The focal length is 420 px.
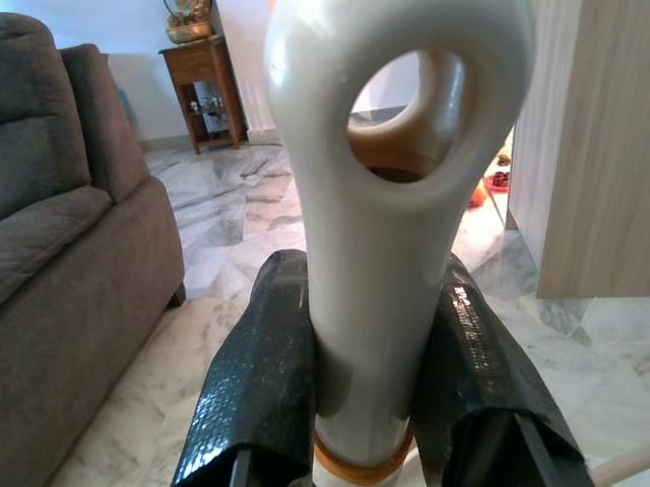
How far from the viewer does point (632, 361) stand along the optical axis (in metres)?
0.972

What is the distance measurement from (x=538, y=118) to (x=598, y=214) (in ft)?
0.978

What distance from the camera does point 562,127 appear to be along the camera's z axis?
933 mm

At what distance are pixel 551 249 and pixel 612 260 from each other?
158mm

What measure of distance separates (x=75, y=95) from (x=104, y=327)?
568 mm

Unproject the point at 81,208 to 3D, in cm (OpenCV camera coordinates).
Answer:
(-56.8, -8.2, 95.0)

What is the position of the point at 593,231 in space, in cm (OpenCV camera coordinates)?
(67.5, -3.1, 104.8)

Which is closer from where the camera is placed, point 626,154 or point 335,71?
point 335,71

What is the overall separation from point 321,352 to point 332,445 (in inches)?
1.03

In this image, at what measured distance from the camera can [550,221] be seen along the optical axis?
1.055 m

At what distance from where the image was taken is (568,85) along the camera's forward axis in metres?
0.891

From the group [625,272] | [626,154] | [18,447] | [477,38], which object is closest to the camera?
[477,38]

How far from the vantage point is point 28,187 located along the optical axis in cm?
93.7

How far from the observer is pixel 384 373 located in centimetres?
6.8

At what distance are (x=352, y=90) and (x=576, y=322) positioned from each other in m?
1.245

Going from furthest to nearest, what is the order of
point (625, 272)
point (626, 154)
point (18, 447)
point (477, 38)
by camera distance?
point (625, 272) → point (626, 154) → point (18, 447) → point (477, 38)

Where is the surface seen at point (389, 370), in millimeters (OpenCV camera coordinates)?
(10, 21, 68)

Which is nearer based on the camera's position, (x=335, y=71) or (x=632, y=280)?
(x=335, y=71)

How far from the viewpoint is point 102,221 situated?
1.009m

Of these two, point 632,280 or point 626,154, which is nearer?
point 626,154

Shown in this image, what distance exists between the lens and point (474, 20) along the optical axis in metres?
0.062

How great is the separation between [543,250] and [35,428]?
1.249m

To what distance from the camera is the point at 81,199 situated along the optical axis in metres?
0.967
